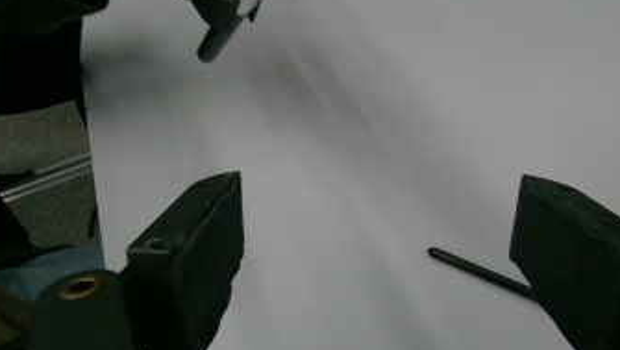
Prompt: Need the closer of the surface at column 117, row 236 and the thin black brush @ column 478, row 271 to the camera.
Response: Pretty sure it's the thin black brush @ column 478, row 271.

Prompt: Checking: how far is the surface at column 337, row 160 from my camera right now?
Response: Roughly 27.2 cm from the viewpoint.

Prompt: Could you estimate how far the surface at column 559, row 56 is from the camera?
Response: Somewhere near 30.1 cm.

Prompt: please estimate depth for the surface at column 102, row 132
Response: That's 32.7 cm.

